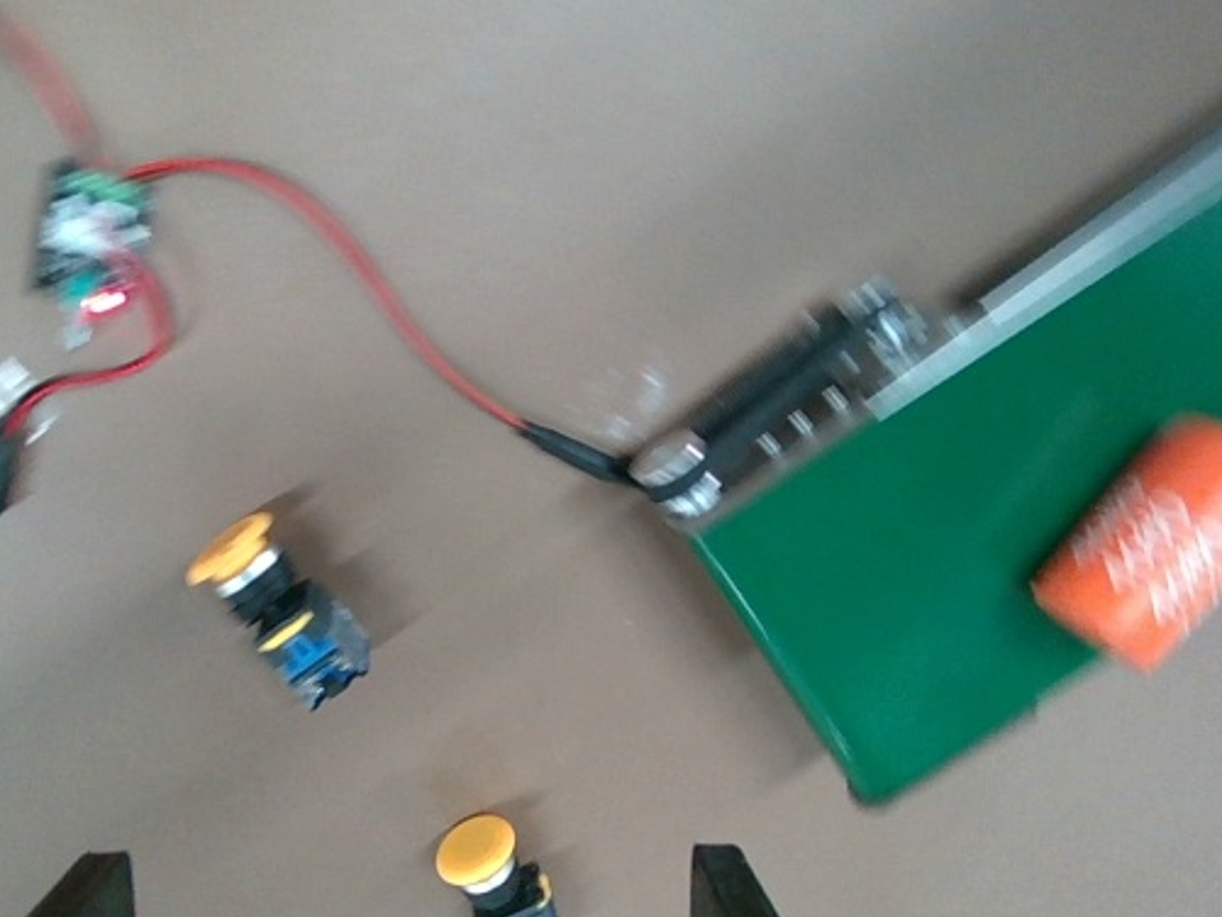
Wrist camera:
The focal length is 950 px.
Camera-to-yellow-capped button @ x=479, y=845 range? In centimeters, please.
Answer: 43.2 cm
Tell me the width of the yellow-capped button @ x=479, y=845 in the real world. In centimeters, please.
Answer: 3.9 cm
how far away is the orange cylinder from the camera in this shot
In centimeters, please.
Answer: 33.9 cm
